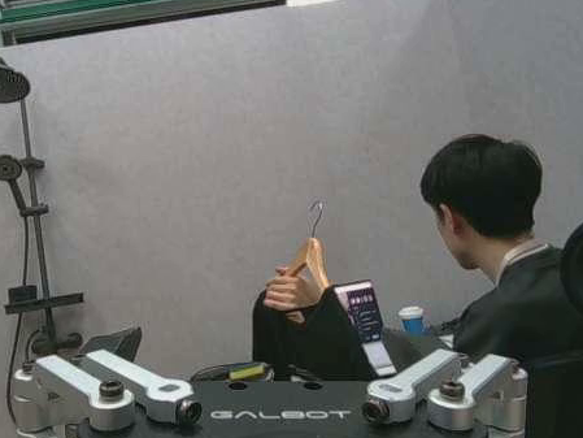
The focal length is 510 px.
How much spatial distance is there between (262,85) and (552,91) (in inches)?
40.01

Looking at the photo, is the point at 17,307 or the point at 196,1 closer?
the point at 17,307

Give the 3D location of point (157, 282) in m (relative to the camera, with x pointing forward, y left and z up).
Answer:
(1.931, 0.520, -0.248)

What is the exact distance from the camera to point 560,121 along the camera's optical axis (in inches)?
64.54

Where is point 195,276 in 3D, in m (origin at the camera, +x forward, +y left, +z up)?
(1.952, 0.376, -0.223)

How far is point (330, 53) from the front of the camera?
2105mm

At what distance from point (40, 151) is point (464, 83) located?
1.736m

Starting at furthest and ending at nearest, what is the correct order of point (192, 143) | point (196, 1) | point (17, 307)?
point (196, 1) → point (192, 143) → point (17, 307)

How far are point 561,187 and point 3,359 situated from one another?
2049 mm

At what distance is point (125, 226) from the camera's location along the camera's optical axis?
6.351 feet

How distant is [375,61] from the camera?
6.972 feet

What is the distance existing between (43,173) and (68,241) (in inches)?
11.34

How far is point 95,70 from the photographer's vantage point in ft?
6.490

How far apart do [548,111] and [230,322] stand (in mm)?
1308

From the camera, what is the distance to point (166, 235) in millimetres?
1953

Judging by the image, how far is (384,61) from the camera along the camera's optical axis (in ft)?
6.988

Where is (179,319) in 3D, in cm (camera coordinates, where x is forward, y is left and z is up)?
(192.9, 43.3, -38.7)

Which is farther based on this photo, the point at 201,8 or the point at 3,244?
the point at 201,8

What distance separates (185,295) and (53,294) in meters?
0.508

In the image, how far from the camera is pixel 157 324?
75.46 inches

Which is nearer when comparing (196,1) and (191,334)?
(191,334)

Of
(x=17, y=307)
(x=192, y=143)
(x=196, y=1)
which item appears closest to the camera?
(x=17, y=307)

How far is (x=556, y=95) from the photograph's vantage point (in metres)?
1.641
